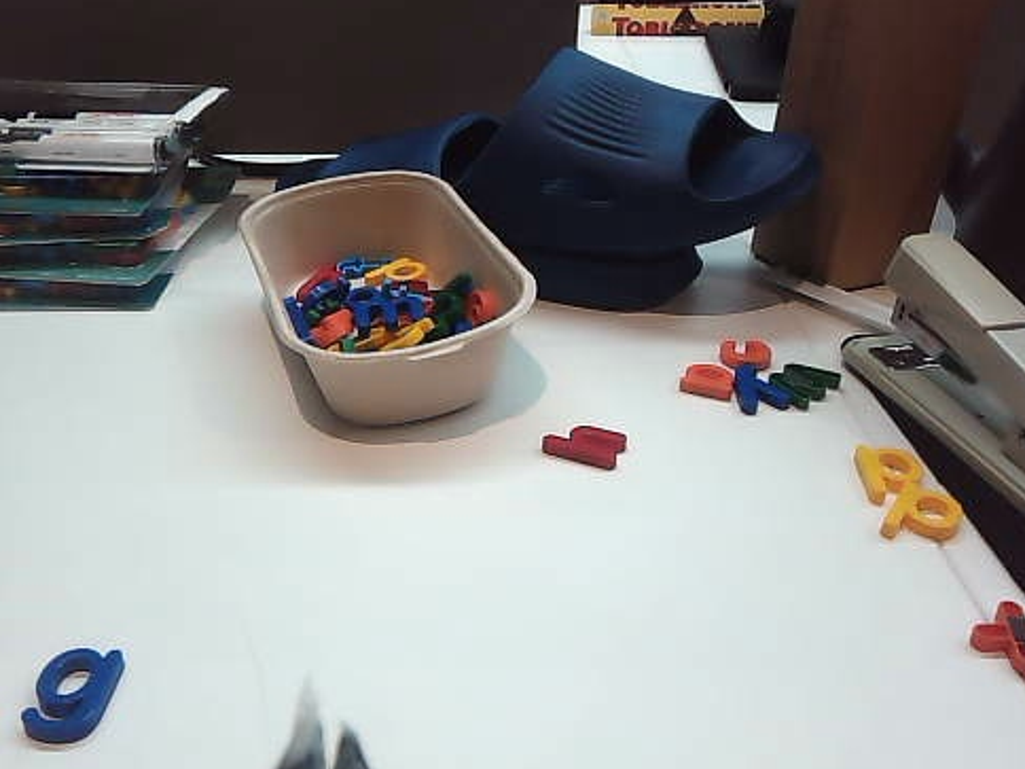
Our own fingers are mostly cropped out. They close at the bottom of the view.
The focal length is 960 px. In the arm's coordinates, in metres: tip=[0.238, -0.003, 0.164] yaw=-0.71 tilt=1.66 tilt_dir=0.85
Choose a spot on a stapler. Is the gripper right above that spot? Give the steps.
Stapler: pixel (966, 365)
Going straight down, the gripper lands: below the picture
Error right in the picture ≈ 0.230 m
Error up in the picture ≈ 0.299 m
Picture right, in the arm's axes = (cos(yaw), sin(yaw)) = (cos(-0.71), sin(-0.71)) = (0.758, -0.652)
Picture up, in the arm's axes = (-sin(yaw), cos(yaw)) = (0.652, 0.758)
Move = error right × picture right + error up × picture up = 0.230 × (0.758, -0.652) + 0.299 × (0.652, 0.758) = (0.369, 0.077) m
New position = tip + move = (0.238, -0.003) + (0.369, 0.077) = (0.607, 0.074) m
Distance to move = √(0.369² + 0.077²) = 0.377 m
Lined up (within 0.02 m)? 0.377 ≥ 0.02, so no
